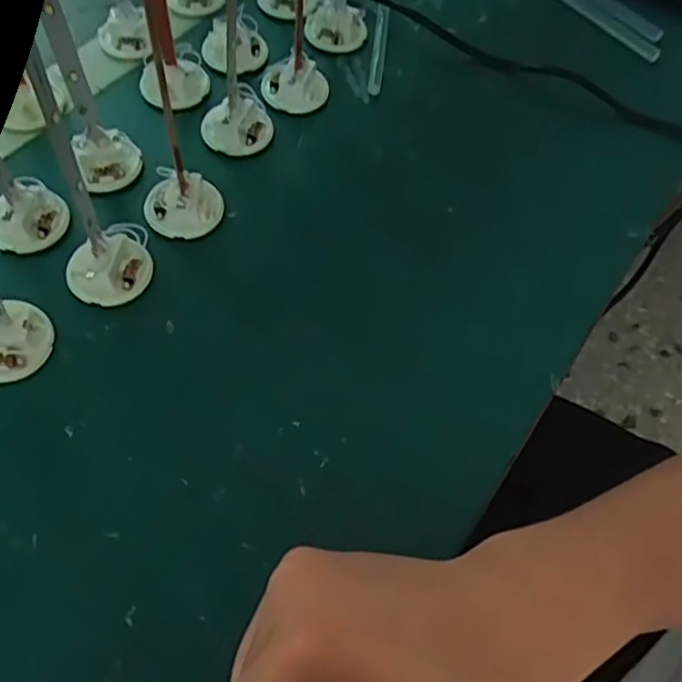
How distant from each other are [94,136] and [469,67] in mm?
228

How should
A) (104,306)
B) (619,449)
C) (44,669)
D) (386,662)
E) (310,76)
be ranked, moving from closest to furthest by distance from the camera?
(386,662), (44,669), (104,306), (310,76), (619,449)

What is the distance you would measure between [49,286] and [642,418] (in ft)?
3.350

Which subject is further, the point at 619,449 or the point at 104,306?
the point at 619,449

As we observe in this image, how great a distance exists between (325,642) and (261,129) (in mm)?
281

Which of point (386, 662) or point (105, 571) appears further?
point (105, 571)

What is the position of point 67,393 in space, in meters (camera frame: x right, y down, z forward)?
(-0.119, 0.023, 0.292)

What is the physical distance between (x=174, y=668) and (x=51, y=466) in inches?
3.71

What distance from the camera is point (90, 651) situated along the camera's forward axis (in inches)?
9.54

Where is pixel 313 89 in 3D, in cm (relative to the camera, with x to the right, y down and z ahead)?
(-1.6, -14.6, 39.2)

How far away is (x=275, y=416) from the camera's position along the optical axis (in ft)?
0.954

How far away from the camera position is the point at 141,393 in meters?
0.292

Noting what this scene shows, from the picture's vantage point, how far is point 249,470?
0.279 m

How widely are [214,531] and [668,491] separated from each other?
7.20 inches

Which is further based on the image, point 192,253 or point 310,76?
point 310,76

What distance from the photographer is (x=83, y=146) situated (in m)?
0.342

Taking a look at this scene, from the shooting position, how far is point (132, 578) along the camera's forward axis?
25.5 centimetres

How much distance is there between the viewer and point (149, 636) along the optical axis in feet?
0.806

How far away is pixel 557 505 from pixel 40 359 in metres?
0.485

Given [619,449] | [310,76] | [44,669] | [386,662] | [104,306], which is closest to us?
[386,662]

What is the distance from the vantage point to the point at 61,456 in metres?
0.276

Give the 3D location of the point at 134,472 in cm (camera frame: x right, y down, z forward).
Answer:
(-8.5, 5.4, 27.6)

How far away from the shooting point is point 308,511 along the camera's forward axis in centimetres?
27.1
